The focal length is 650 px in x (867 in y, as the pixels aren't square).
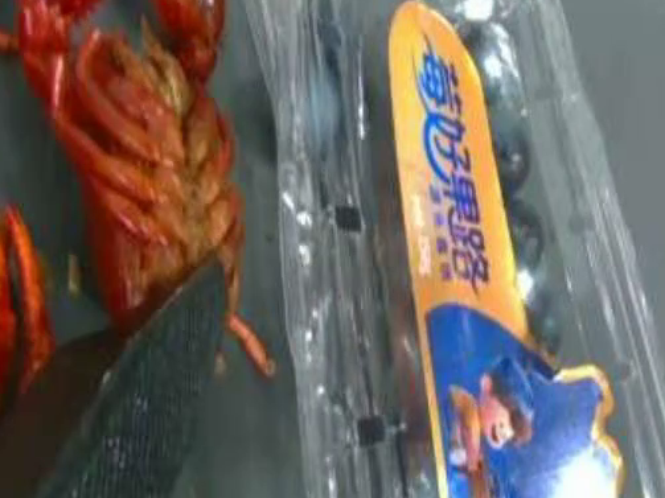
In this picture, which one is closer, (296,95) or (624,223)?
(296,95)

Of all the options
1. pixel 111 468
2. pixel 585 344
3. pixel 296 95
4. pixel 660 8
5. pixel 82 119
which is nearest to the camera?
pixel 111 468

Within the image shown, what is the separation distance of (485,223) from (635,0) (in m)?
0.179

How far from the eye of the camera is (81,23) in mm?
157

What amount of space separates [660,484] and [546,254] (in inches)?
2.76

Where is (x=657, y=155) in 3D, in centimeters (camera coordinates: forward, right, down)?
(25.8, 13.9, -3.0)

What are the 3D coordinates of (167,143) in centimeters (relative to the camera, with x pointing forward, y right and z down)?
(13.2, -3.2, -1.6)

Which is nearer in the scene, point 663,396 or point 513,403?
point 513,403

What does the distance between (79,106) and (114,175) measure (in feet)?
0.046

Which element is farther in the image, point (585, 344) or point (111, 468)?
point (585, 344)

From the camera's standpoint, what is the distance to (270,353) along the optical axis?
6.42 inches

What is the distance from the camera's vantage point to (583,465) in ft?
0.510

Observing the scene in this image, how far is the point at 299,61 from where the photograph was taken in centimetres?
16.9

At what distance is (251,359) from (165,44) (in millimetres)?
63

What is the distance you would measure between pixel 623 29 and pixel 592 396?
6.49 inches

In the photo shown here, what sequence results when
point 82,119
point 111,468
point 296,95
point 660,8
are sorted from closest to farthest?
point 111,468, point 82,119, point 296,95, point 660,8

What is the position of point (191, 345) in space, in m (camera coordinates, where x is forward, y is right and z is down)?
(0.117, -0.024, 0.012)

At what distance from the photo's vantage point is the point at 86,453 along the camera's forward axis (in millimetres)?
89

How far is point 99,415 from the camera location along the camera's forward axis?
0.093 m

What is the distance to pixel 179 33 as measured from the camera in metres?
0.157

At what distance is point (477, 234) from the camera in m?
0.163

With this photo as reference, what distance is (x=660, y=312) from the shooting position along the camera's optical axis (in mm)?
231
